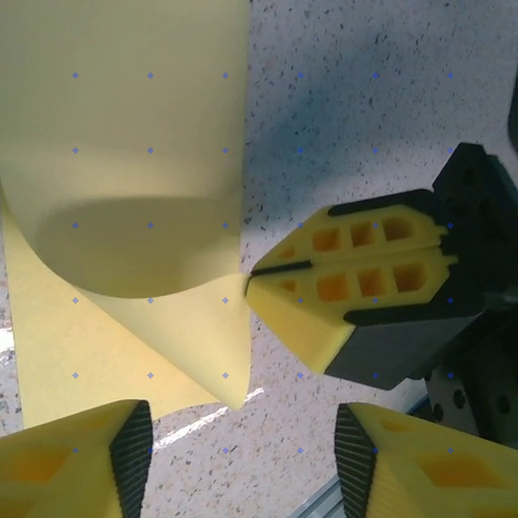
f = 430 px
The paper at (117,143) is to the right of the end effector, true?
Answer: Nope
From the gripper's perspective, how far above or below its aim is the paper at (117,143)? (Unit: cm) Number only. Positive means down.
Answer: -4.4
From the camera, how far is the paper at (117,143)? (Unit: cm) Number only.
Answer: 14.3
